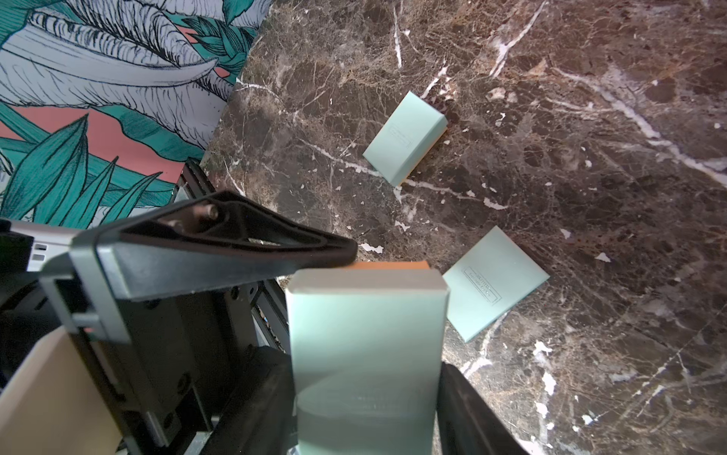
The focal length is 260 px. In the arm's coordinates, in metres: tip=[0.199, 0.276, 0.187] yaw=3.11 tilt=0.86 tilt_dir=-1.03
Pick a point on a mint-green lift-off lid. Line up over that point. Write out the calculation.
Mint-green lift-off lid: at (496, 273)
Where the gripper would land: (361, 379)
Gap right in the image ≈ 0.037 m
Gap up in the image ≈ 0.046 m
Image right, in the arm's axes = (cos(yaw), sin(yaw)) = (cos(3.11), sin(3.11)) = (-1.000, 0.032)
Image up, in the arm's axes = (-sin(yaw), cos(yaw)) = (-0.032, -1.000)
Move = gap right × image right + gap up × image up = 0.037 × (-1.000, 0.032) + 0.046 × (-0.032, -1.000) = (-0.038, -0.045) m
Goal = tip + move = (0.199, 0.276) + (-0.038, -0.045) = (0.161, 0.231) m
Length of the move = √((-0.038)² + (-0.045)²) = 0.059 m
Lined up before moving (within 0.02 m)? 0.059 ≥ 0.02, so no
